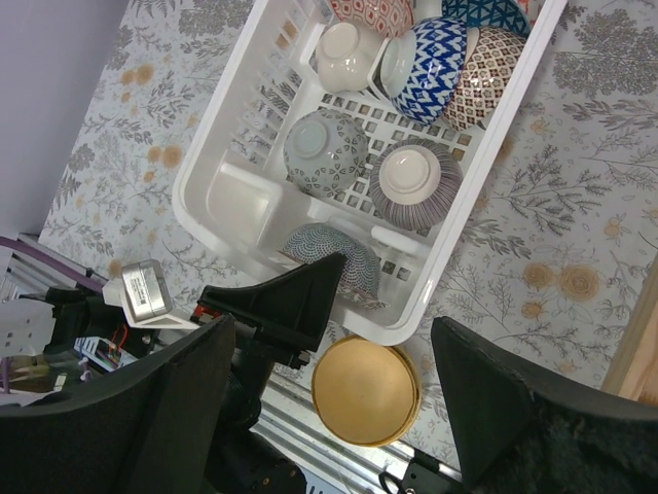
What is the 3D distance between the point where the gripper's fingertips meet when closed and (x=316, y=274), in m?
0.183

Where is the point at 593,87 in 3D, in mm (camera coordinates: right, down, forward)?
(299, -187, 455)

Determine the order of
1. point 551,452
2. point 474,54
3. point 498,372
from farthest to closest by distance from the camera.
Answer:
point 474,54
point 498,372
point 551,452

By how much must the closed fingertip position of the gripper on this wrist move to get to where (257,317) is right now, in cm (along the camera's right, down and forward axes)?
(-5.5, 3.0, 15.1)

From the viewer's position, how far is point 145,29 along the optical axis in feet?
2.404

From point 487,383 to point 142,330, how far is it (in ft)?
2.110

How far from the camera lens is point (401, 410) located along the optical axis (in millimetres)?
416

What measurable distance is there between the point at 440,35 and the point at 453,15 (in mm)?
48

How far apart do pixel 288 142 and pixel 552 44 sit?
34.1 cm

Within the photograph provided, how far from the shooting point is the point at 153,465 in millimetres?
83

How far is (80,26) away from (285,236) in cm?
63.4

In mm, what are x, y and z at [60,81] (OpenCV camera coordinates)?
(-514, -321, 750)

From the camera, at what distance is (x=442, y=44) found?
15.71 inches

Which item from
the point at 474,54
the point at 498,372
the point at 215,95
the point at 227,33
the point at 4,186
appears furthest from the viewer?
the point at 4,186

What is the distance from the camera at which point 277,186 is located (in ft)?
1.523

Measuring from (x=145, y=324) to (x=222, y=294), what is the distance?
6.1cm

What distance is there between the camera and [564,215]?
1.473 feet

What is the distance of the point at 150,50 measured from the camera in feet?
2.360

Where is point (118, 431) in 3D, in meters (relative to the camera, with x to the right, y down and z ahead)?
(-0.038, 0.032, 0.070)

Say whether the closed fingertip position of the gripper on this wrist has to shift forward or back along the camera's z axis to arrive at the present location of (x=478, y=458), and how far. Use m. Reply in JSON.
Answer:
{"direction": "back", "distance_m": 0.051}

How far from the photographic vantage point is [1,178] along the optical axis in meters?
0.726

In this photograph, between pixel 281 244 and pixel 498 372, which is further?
pixel 281 244

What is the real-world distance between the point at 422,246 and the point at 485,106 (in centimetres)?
15.9

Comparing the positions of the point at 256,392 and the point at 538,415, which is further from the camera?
the point at 256,392

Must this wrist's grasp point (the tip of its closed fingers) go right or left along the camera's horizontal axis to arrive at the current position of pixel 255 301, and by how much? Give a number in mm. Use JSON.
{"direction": "left", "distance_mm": 58}

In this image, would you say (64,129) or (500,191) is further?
(64,129)

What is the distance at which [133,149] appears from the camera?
0.703 metres
